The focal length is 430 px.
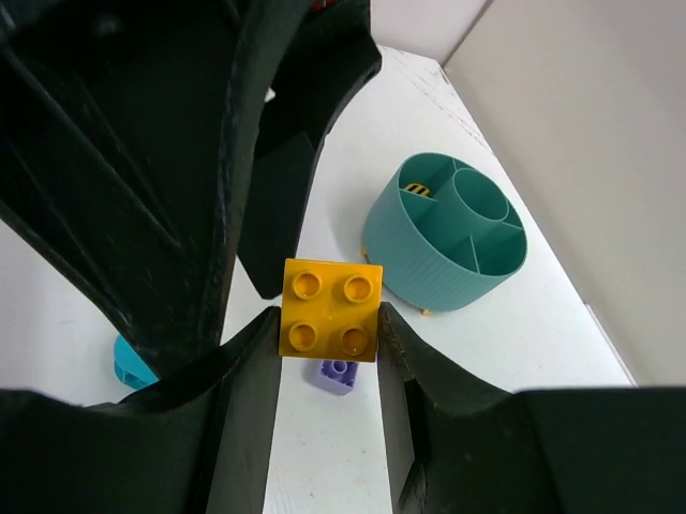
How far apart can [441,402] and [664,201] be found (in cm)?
58.6

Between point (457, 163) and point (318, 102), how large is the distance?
0.984 ft

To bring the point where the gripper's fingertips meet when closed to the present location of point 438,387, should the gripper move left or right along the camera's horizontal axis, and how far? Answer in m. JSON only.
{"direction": "right", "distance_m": 0.022}

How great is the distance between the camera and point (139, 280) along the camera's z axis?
98 mm

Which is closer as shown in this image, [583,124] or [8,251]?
[8,251]

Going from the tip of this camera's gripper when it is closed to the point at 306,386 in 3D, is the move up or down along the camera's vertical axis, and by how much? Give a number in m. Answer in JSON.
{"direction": "down", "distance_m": 0.083}

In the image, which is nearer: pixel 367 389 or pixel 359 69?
pixel 359 69

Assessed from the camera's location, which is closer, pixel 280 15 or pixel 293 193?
pixel 280 15

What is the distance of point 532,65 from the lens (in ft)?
2.160

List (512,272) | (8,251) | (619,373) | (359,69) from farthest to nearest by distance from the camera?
(619,373), (512,272), (8,251), (359,69)

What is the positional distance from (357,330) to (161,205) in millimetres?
70

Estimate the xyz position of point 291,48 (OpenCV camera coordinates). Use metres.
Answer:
(-0.021, -0.082, 0.163)

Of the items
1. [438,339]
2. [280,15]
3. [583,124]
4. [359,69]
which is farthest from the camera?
[583,124]

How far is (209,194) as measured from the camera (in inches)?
3.73

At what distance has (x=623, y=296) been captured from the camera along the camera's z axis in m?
0.555

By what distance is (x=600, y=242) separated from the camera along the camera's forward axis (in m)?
0.577

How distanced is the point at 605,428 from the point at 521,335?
0.492m

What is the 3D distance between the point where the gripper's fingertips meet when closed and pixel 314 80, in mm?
102

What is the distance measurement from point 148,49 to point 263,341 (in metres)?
0.072

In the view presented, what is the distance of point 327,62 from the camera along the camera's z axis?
18.1 centimetres

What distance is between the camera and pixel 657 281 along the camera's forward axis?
51.9 cm

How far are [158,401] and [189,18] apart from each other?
76 millimetres

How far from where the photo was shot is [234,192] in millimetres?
94

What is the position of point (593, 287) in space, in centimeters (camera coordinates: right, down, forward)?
(34.8, 3.9, 59.0)

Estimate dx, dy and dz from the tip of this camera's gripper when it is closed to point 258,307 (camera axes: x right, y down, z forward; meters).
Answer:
(-0.069, 0.022, 0.214)

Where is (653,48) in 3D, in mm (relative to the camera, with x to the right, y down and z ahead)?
(377, -259, 512)

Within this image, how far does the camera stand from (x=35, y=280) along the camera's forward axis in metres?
0.300
